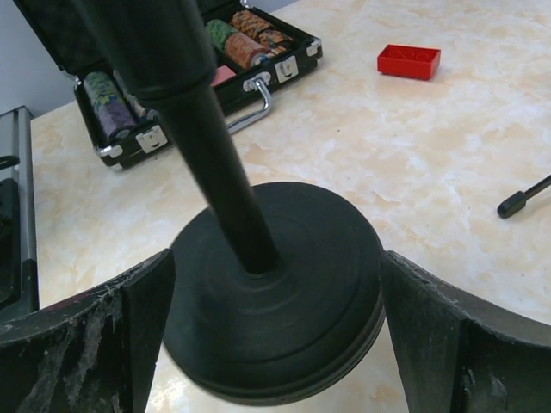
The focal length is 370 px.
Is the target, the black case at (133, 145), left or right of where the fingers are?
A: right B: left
B
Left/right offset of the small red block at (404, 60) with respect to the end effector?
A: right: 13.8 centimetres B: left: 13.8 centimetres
A
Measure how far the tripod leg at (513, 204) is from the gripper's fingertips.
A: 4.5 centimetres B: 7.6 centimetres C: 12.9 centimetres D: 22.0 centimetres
D
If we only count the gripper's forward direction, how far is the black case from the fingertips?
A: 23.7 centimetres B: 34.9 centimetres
A
